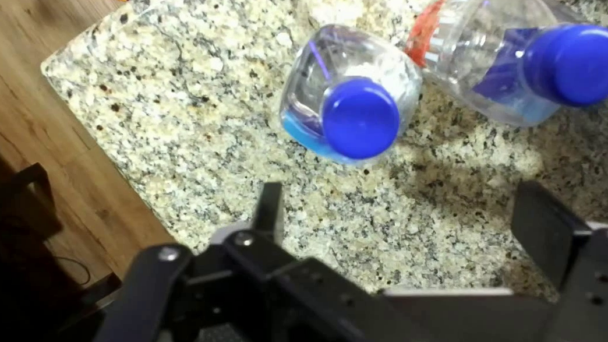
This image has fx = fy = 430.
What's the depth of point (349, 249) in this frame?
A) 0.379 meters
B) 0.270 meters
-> A
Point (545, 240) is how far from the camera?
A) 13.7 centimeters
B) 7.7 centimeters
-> A
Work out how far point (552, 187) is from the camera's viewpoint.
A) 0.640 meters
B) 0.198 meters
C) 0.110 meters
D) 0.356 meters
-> D
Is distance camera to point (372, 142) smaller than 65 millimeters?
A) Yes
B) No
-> B
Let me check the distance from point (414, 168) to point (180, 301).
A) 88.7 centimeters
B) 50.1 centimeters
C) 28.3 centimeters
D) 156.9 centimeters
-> C
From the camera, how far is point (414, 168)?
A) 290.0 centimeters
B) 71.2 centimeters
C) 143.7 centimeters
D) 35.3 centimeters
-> D
